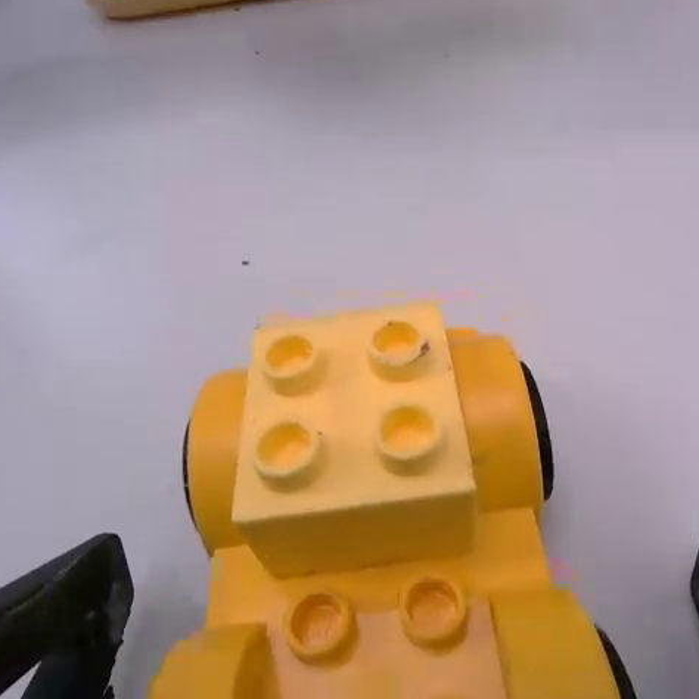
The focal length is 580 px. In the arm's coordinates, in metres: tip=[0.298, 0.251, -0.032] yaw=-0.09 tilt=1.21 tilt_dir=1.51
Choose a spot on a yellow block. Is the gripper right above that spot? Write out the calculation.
Yellow block: pixel (354, 434)
Where the gripper would land: (413, 564)
Offset right in the image ≈ -0.006 m
Offset up in the image ≈ 0.006 m
Image right, in the arm's axes = (cos(yaw), sin(yaw)) = (cos(-0.09), sin(-0.09)) = (0.996, -0.090)
Image up, in the arm's axes = (-sin(yaw), cos(yaw)) = (0.090, 0.996)
Move = offset right × image right + offset up × image up = -0.006 × (0.996, -0.090) + 0.006 × (0.090, 0.996) = (-0.005, 0.007) m
Target = tip + move = (0.298, 0.251) + (-0.005, 0.007) = (0.293, 0.258) m
Distance to move = √((-0.005)² + 0.007²) = 0.009 m
Lined up (within 0.02 m)? 0.009 < 0.02, so yes
